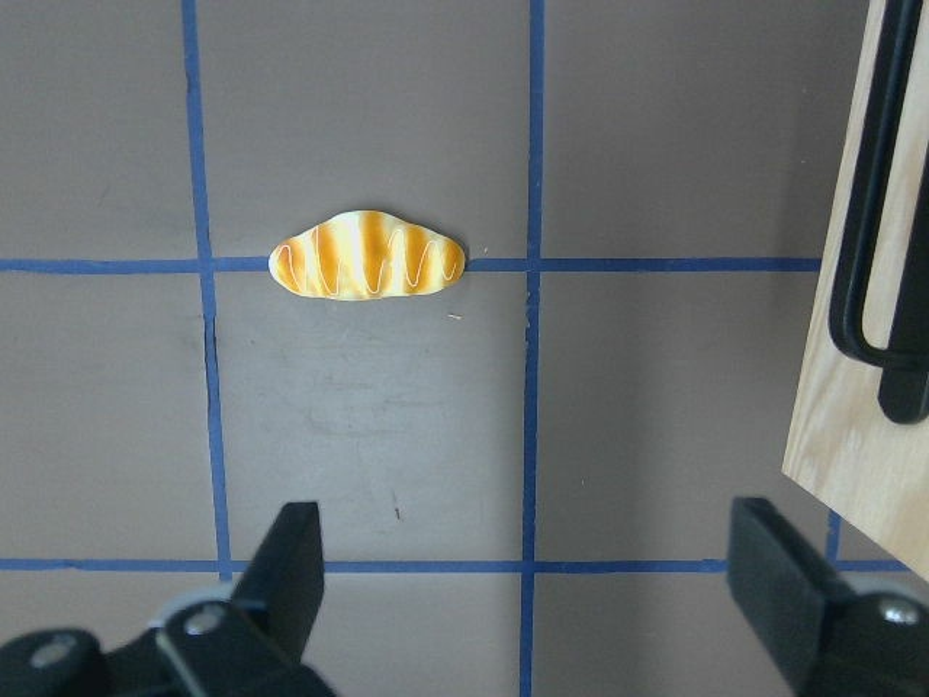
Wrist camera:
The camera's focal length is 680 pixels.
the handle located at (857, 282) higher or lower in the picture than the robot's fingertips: higher
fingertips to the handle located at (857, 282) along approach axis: 11.0cm
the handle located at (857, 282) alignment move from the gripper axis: 12.9cm to the right and 4.2cm up
